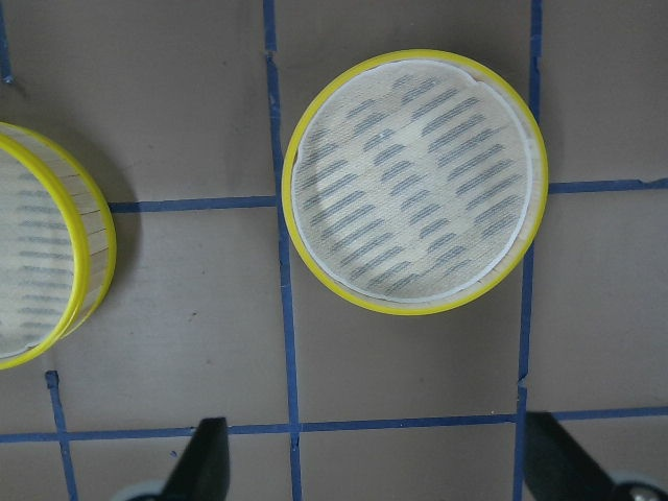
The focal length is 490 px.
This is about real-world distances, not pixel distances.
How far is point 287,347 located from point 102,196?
23.0cm

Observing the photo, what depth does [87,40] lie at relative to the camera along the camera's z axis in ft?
1.436

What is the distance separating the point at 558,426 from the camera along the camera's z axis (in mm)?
134

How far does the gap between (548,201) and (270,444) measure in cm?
37.4

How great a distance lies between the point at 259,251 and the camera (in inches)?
18.71

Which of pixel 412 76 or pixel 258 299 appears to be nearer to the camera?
pixel 412 76

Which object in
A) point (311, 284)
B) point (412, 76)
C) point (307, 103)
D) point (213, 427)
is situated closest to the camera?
point (213, 427)

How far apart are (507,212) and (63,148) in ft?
1.362

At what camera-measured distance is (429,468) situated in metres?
0.518

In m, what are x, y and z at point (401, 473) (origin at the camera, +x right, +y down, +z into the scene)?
(0.070, 0.239, 0.520)

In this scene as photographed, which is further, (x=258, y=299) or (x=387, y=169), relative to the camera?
(x=258, y=299)

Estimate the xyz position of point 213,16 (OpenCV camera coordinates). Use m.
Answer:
(-0.110, -0.209, 0.433)

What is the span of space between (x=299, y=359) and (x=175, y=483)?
1.278 feet

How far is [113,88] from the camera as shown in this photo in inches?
17.54

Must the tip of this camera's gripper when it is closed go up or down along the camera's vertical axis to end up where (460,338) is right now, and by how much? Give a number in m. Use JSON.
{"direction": "down", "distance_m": 0.031}

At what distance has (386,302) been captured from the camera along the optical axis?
0.445 meters

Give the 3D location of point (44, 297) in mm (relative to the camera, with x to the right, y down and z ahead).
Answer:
(-273, 44, 453)

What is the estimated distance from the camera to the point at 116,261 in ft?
1.567

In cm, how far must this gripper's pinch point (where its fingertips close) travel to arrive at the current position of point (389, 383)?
35.2

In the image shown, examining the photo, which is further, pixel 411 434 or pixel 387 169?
pixel 411 434

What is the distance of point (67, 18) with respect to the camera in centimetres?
43.4

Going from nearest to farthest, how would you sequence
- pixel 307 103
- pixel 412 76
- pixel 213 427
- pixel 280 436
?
1. pixel 213 427
2. pixel 412 76
3. pixel 307 103
4. pixel 280 436

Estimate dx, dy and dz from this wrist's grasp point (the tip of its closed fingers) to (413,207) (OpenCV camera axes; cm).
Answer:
(5.9, -9.7, 28.3)

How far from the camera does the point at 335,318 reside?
1.602ft

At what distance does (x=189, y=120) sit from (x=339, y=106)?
0.469ft

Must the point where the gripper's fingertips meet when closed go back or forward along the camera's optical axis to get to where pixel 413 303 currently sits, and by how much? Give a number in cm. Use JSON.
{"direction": "forward", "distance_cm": 28.6}

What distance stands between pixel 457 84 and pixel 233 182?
22.1cm
